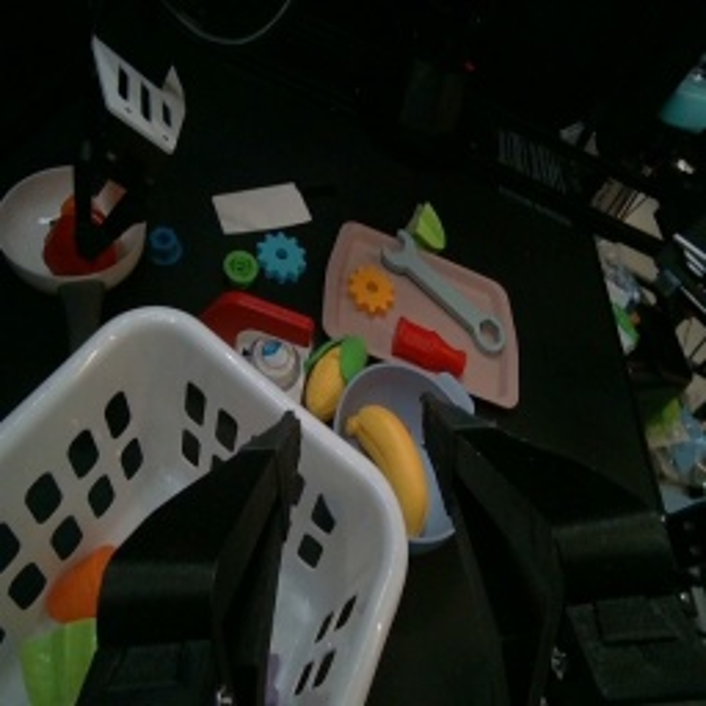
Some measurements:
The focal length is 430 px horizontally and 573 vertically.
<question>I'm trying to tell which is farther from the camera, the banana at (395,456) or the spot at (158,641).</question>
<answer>Looks like the banana at (395,456).</answer>
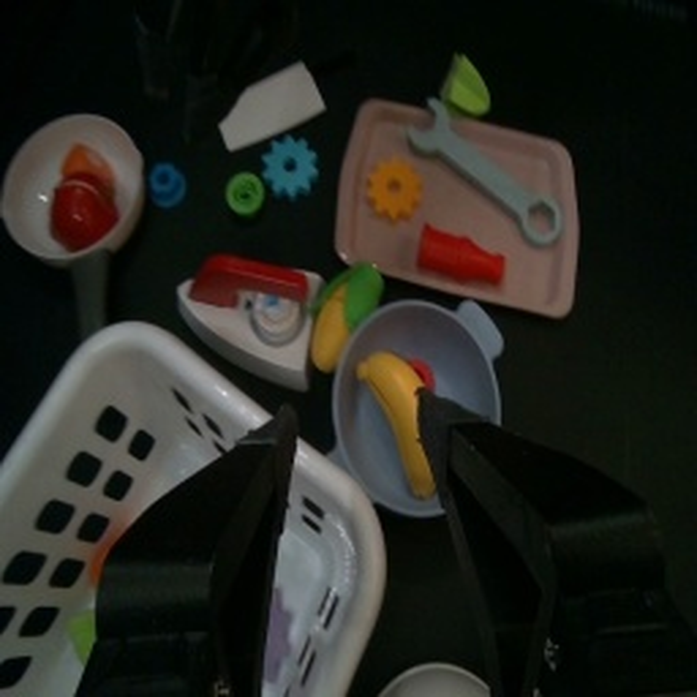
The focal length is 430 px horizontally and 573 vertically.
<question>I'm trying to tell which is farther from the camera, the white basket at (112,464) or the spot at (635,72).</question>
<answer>Looks like the spot at (635,72).</answer>
